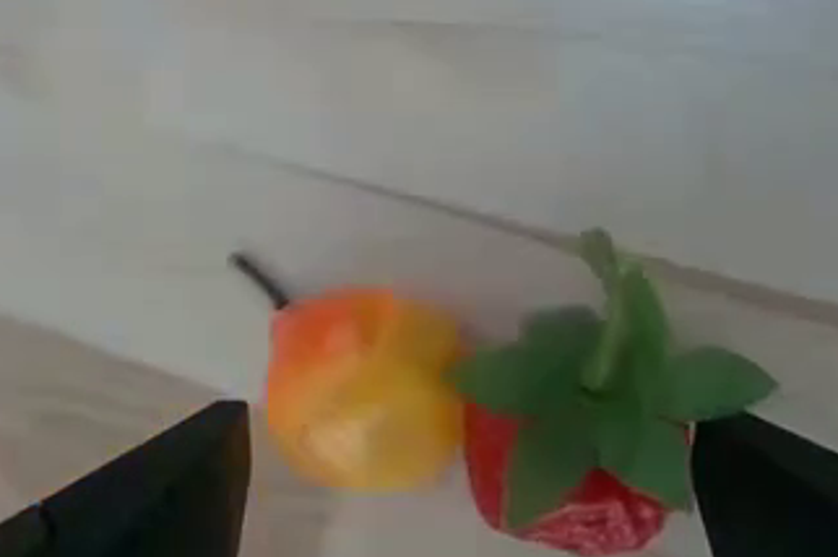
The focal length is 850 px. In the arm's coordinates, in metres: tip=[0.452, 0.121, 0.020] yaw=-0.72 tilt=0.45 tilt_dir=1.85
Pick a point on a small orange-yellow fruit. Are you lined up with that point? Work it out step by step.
Small orange-yellow fruit: at (363, 386)
Going straight down, the gripper lands at: (503, 410)
Error right in the image ≈ -0.020 m
Error up in the image ≈ 0.003 m
Image right, in the arm's axes = (cos(yaw), sin(yaw)) = (cos(-0.72), sin(-0.72)) = (0.752, -0.659)
Image up, in the arm's axes = (-sin(yaw), cos(yaw)) = (0.659, 0.752)
Move = error right × image right + error up × image up = -0.020 × (0.752, -0.659) + 0.003 × (0.659, 0.752) = (-0.013, 0.015) m
Target = tip + move = (0.452, 0.121) + (-0.013, 0.015) = (0.439, 0.136) m
Distance to move = √((-0.013)² + 0.015²) = 0.01985 m
Lined up (within 0.02 m)? 0.01985 < 0.02, so yes
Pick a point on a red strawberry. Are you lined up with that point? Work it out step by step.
Red strawberry: at (584, 459)
Going straight down, the gripper lands at: (503, 410)
Error right in the image ≈ 0.012 m
Error up in the image ≈ -0.006 m
Image right, in the arm's axes = (cos(yaw), sin(yaw)) = (cos(-0.72), sin(-0.72)) = (0.752, -0.659)
Image up, in the arm's axes = (-sin(yaw), cos(yaw)) = (0.659, 0.752)
Move = error right × image right + error up × image up = 0.012 × (0.752, -0.659) + (-0.006) × (0.659, 0.752) = (0.005, -0.012) m
Target = tip + move = (0.452, 0.121) + (0.005, -0.012) = (0.457, 0.109) m
Distance to move = √(0.005² + (-0.012)²) = 0.013 m
Lined up (within 0.02 m)? 0.013 < 0.02, so yes
